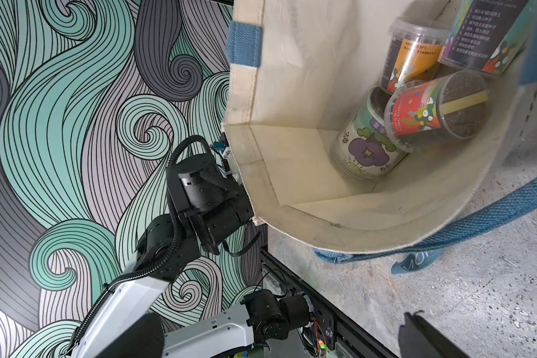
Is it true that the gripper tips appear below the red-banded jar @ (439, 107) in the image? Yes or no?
Yes
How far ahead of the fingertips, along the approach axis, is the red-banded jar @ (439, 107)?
17.0 centimeters
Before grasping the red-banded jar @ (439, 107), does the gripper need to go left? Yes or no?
No
